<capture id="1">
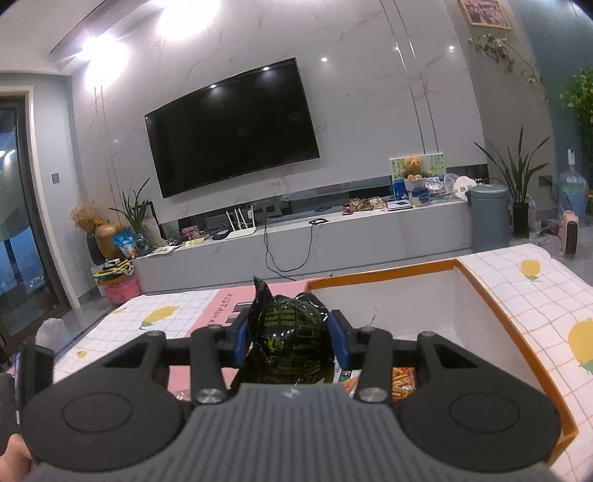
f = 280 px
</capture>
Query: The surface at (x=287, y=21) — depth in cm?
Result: The photo places the surface at (x=287, y=21) at a depth of 143 cm.
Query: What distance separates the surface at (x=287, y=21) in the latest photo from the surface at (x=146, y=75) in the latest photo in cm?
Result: The surface at (x=287, y=21) in the latest photo and the surface at (x=146, y=75) in the latest photo are 119 cm apart.
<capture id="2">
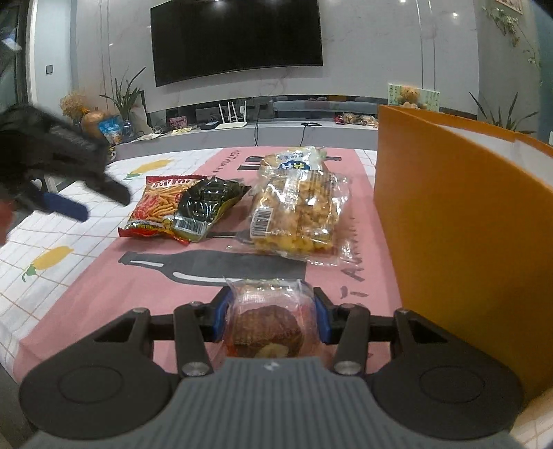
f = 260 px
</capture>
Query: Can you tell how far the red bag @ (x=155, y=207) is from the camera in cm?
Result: From the lens, the red bag @ (x=155, y=207) is about 25 cm away.
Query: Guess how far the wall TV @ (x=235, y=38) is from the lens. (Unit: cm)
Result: The camera sees the wall TV @ (x=235, y=38) at a depth of 130 cm.
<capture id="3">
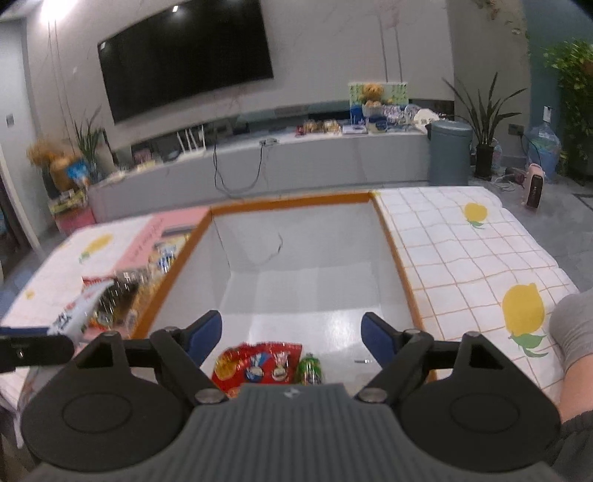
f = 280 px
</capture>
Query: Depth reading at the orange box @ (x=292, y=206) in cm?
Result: The orange box @ (x=292, y=206) sits 34 cm from the camera.
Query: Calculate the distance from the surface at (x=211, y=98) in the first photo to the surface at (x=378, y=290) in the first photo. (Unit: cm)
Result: The real-world distance between the surface at (x=211, y=98) in the first photo and the surface at (x=378, y=290) in the first photo is approximately 178 cm.
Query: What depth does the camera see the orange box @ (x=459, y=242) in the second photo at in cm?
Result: Relative to the camera, the orange box @ (x=459, y=242) in the second photo sits at a depth of 9 cm.
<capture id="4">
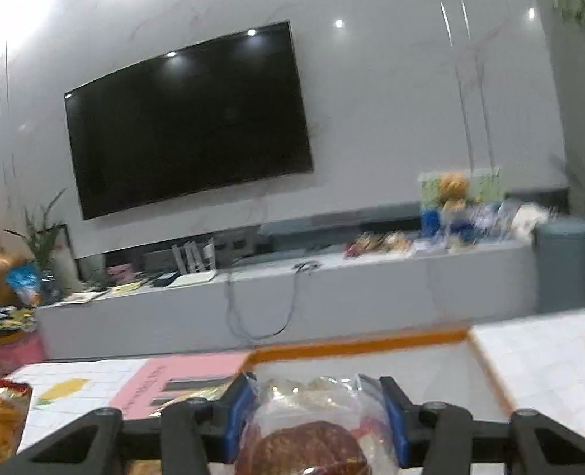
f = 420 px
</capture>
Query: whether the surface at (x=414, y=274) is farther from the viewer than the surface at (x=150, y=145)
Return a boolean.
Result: False
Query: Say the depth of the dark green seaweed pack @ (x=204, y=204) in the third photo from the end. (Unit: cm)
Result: The range from the camera to the dark green seaweed pack @ (x=204, y=204) in the third photo from the end is 25 cm.
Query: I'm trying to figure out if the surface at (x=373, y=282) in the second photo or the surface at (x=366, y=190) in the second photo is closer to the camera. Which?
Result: Checking the surface at (x=373, y=282) in the second photo against the surface at (x=366, y=190) in the second photo, the one with less depth is the surface at (x=373, y=282) in the second photo.
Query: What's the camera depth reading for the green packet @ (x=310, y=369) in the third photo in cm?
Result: In camera coordinates, the green packet @ (x=310, y=369) in the third photo has a depth of 25 cm.
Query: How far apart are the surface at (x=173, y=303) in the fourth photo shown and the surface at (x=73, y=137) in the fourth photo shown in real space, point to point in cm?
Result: Measured point to point, the surface at (x=173, y=303) in the fourth photo shown and the surface at (x=73, y=137) in the fourth photo shown are 100 cm apart.
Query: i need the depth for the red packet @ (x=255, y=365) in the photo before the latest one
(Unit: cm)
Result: Along the camera's viewing axis, the red packet @ (x=255, y=365) in the photo before the latest one is 25 cm out.
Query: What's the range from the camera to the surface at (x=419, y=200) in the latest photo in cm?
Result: Looking through the camera, the surface at (x=419, y=200) in the latest photo is about 178 cm away.
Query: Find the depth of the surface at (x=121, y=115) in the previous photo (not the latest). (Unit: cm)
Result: The scene depth at the surface at (x=121, y=115) in the previous photo (not the latest) is 152 cm.
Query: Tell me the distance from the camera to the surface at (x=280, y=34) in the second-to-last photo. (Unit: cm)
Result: The depth of the surface at (x=280, y=34) in the second-to-last photo is 130 cm.
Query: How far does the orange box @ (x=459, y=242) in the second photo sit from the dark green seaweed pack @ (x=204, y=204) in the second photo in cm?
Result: The distance of the dark green seaweed pack @ (x=204, y=204) in the second photo from the orange box @ (x=459, y=242) in the second photo is about 22 cm.
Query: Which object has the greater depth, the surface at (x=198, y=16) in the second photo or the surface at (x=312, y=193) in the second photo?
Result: Of the surface at (x=198, y=16) in the second photo and the surface at (x=312, y=193) in the second photo, the more remote from the camera is the surface at (x=198, y=16) in the second photo.
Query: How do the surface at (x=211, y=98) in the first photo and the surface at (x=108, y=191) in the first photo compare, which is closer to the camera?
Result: In the depth comparison of the surface at (x=211, y=98) in the first photo and the surface at (x=108, y=191) in the first photo, the closer one is the surface at (x=211, y=98) in the first photo.
